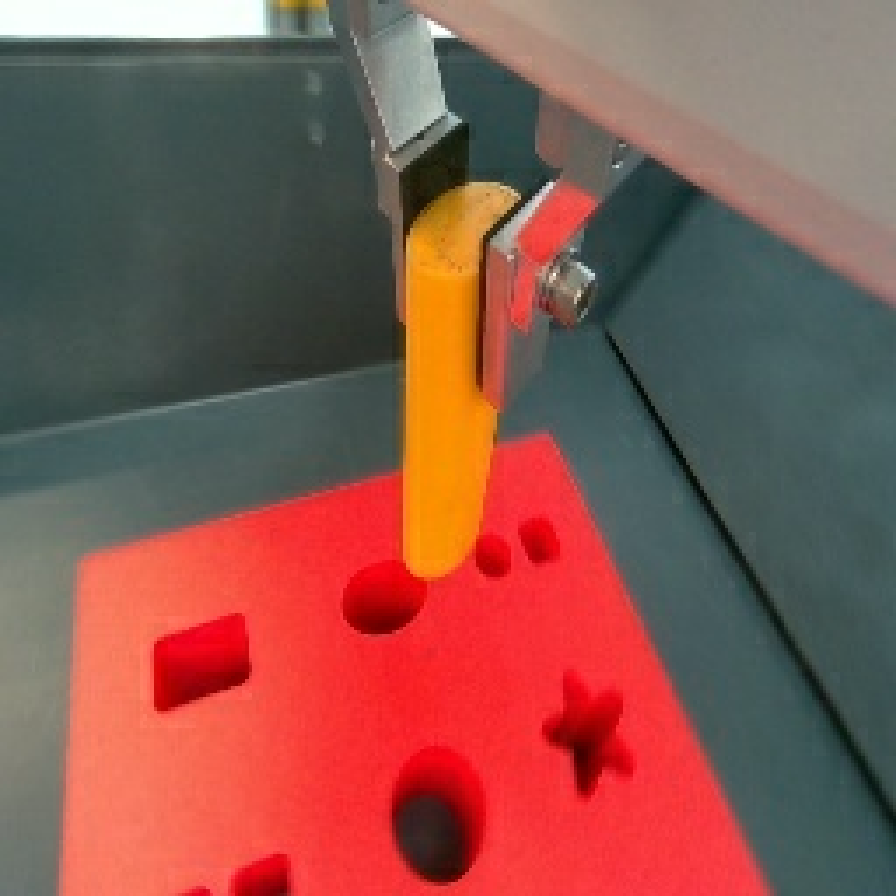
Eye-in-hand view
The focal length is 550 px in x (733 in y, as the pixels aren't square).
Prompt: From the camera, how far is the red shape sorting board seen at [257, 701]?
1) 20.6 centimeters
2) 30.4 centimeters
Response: 1

